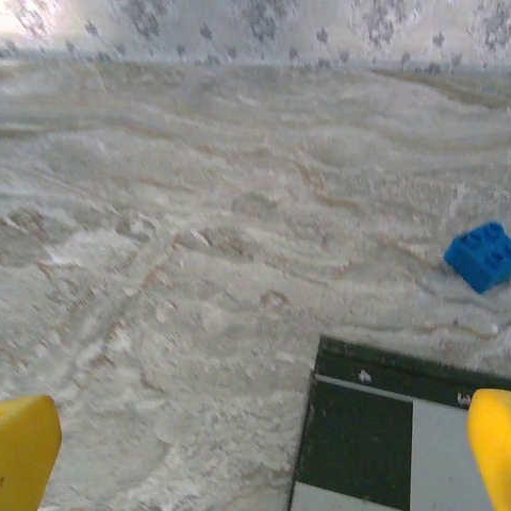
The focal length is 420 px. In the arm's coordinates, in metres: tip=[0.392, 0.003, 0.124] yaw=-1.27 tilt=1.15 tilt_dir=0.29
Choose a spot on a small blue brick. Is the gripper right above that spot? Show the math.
Small blue brick: pixel (487, 257)
Going straight down, the gripper lands at: (259, 505)
Offset right in the picture ≈ 0.131 m
Offset up in the picture ≈ 0.119 m
Picture right, in the arm's axes = (cos(yaw), sin(yaw)) = (cos(-1.27), sin(-1.27)) = (0.296, -0.955)
Picture up, in the arm's axes = (-sin(yaw), cos(yaw)) = (0.955, 0.296)
Move = offset right × picture right + offset up × picture up = 0.131 × (0.296, -0.955) + 0.119 × (0.955, 0.296) = (0.152, -0.090) m
Goal = tip + move = (0.392, 0.003) + (0.152, -0.090) = (0.544, -0.087) m
Distance to move = √(0.152² + (-0.090)²) = 0.177 m
Lined up (within 0.02 m)? 0.177 ≥ 0.02, so no
